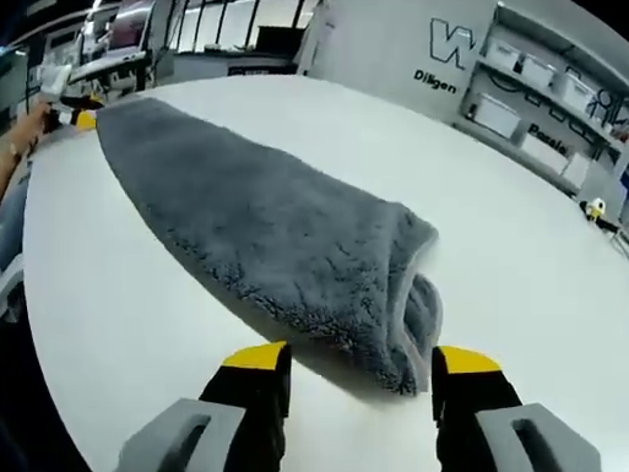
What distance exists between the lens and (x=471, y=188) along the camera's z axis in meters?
0.39

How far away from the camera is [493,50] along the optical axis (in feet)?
4.23

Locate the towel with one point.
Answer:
[267, 231]

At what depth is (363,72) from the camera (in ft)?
7.80

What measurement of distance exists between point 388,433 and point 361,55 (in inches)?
118.56

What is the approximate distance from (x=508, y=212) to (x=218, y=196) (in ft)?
1.43

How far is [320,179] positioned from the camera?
273mm

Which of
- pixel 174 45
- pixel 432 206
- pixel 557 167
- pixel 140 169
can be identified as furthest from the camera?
pixel 174 45

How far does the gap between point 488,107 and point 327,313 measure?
7.562 ft

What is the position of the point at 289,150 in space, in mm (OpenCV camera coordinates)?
(-37, -122, 357)

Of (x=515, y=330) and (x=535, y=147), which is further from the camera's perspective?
(x=535, y=147)

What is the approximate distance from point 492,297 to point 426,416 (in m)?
0.14

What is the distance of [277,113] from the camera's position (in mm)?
502

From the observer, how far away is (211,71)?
204.1 centimetres

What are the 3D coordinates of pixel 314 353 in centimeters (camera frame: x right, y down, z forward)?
(-0.2, 7.1, 14.5)

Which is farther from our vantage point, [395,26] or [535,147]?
[395,26]

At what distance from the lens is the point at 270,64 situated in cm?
224.6

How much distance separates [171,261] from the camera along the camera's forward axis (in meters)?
0.18
